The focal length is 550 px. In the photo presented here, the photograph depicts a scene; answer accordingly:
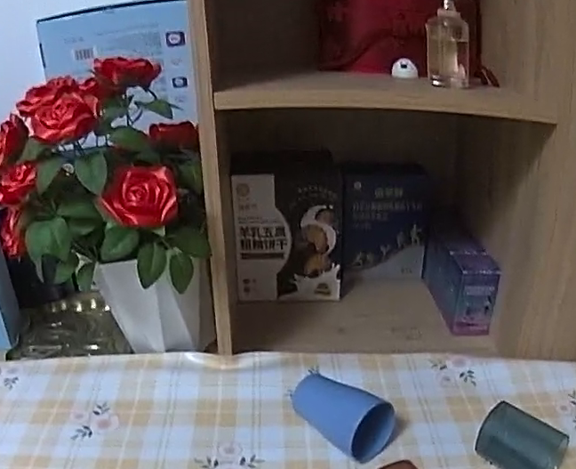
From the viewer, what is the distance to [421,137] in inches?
37.79

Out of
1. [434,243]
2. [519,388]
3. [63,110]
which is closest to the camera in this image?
[63,110]

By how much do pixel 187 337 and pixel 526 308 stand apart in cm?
47.1

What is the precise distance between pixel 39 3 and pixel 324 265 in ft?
2.218

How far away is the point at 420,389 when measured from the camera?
2.212 ft

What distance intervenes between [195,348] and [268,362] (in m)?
0.108

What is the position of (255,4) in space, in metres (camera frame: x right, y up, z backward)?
(-0.039, 0.382, -0.856)

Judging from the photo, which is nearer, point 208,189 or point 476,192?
point 208,189

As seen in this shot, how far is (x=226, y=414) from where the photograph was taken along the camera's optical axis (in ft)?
2.046

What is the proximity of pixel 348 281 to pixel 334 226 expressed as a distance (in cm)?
15.0

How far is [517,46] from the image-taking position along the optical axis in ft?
2.239

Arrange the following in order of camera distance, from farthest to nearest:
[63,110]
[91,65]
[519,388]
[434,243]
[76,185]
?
[434,243]
[91,65]
[519,388]
[76,185]
[63,110]

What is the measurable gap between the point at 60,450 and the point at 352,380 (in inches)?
14.68

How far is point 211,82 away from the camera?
576 millimetres

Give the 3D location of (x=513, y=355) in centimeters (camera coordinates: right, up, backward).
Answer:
(33.2, -15.8, -74.1)

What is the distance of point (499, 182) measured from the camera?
0.792 m

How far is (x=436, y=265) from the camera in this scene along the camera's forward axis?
2.994 ft

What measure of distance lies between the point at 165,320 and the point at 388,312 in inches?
14.79

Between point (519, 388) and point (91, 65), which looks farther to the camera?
point (91, 65)

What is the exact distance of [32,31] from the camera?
87.1 cm

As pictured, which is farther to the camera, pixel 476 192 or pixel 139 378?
pixel 476 192

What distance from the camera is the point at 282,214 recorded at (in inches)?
33.90

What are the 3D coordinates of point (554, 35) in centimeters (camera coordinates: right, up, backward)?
(32.6, 25.5, -58.4)
